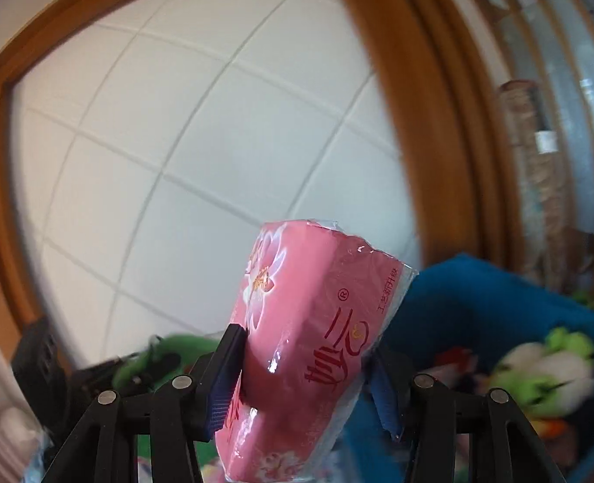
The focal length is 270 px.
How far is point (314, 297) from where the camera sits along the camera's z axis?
0.272 ft

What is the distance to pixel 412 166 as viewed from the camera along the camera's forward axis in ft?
2.390

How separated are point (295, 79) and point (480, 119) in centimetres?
63.2

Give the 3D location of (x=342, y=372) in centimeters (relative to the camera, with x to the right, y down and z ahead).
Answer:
(1.6, 4.6, 8.6)

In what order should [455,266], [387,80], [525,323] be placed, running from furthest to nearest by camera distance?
[387,80] → [455,266] → [525,323]

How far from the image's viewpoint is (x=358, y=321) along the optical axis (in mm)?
86

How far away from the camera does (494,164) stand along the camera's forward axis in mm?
721

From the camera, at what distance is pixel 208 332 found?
0.815m

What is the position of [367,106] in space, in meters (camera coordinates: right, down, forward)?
(0.228, -0.447, 0.782)

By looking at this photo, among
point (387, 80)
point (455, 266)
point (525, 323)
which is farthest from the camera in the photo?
point (387, 80)

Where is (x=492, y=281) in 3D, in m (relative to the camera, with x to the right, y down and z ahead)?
(0.412, 0.078, 0.453)

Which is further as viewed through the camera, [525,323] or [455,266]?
[455,266]

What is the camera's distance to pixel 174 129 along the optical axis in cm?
71.6

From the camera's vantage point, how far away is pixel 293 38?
71.7 centimetres

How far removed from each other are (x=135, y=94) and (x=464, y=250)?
1.202 metres

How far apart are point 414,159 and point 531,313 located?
0.545 metres

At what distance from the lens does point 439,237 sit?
0.773 metres

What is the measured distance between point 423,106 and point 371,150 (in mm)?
230

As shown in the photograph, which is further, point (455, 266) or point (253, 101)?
point (253, 101)

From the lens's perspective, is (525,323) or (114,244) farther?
(114,244)

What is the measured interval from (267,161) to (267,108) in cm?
17.1

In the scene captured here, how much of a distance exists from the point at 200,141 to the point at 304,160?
31.9 centimetres

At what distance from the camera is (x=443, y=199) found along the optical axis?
0.755 metres
